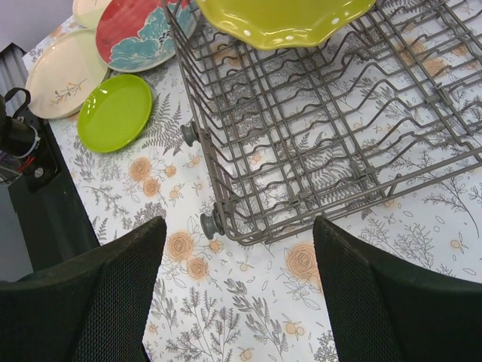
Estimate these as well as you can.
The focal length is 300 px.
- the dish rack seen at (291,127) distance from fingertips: 11.4 in
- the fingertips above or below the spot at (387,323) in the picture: above
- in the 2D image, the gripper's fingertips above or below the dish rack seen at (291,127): below
